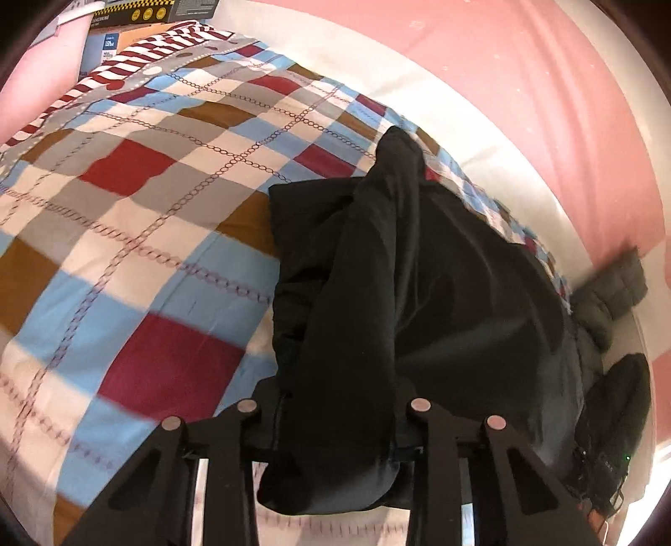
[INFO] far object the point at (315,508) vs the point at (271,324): the point at (271,324)
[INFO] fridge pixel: not visible
